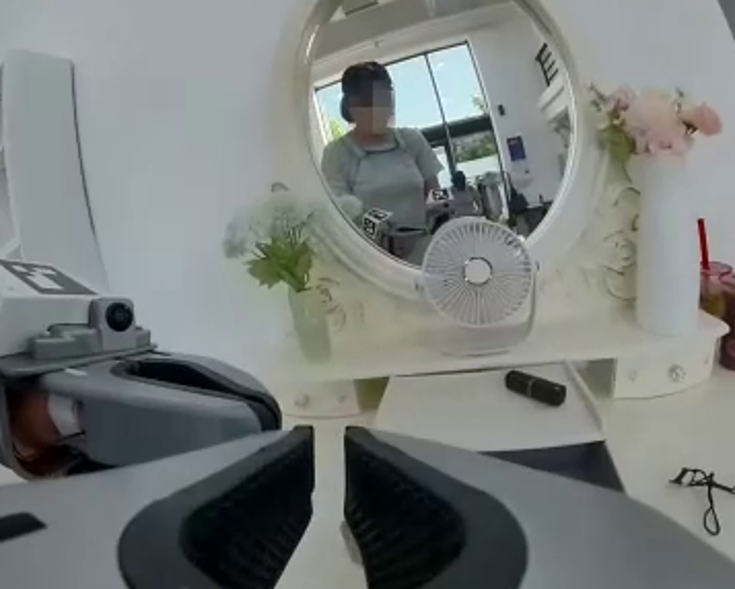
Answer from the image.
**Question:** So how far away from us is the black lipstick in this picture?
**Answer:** 13.3 inches.

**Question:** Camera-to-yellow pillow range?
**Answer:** No yellow pillow in this image.

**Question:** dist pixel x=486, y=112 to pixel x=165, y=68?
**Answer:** 29.2 inches.

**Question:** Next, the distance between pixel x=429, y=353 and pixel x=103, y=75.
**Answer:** 45.7 inches.

